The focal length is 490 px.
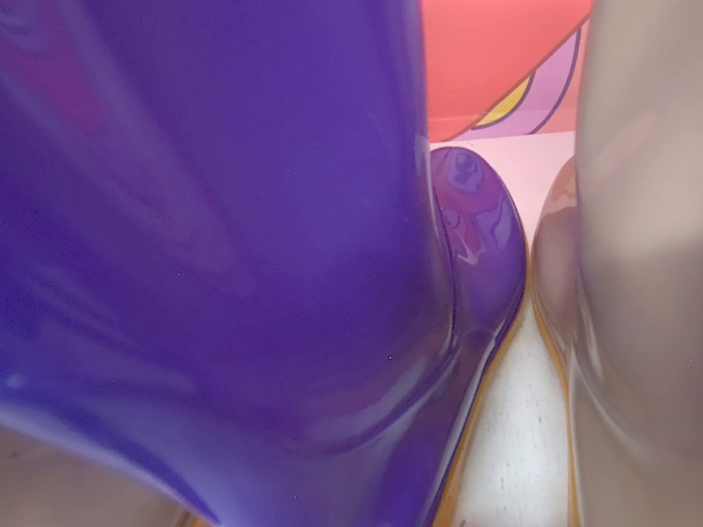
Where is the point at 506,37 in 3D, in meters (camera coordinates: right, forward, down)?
(0.118, 0.373, -0.158)

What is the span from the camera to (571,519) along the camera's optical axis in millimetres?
159

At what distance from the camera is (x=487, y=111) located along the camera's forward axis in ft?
1.329

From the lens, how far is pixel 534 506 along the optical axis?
16.9cm

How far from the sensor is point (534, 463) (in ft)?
0.595

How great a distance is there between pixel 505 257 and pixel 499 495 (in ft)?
0.337

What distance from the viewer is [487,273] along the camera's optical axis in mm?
222

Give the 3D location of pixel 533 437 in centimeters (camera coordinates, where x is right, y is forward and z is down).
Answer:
(7.5, 19.0, 6.7)

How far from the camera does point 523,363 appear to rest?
0.218 meters

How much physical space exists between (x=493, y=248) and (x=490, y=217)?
0.064ft

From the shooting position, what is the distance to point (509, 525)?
16.6cm

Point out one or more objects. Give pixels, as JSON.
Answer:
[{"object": "purple boot", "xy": [211, 216]}]

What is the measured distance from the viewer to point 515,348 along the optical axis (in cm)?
22.5
